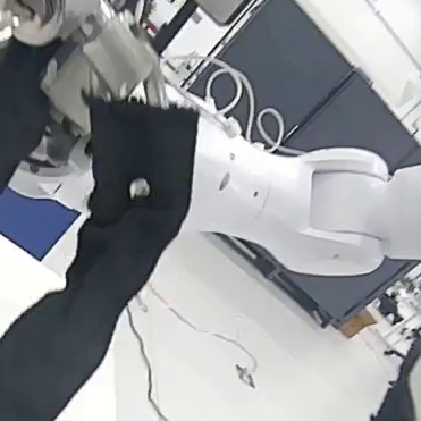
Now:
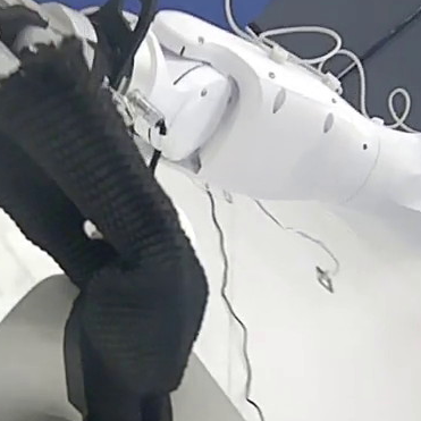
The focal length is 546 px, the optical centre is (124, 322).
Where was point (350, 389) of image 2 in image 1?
out of view
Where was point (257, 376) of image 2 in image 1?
out of view
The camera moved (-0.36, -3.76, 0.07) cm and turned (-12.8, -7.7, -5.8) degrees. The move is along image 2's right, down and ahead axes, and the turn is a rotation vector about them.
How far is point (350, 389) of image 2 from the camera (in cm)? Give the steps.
Same point in image 1: out of view, so can't triangulate
Depth by eye ≈ 236.7 cm
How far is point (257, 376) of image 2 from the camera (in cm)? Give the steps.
Same point in image 1: out of view, so can't triangulate
Depth by eye ≈ 192.7 cm
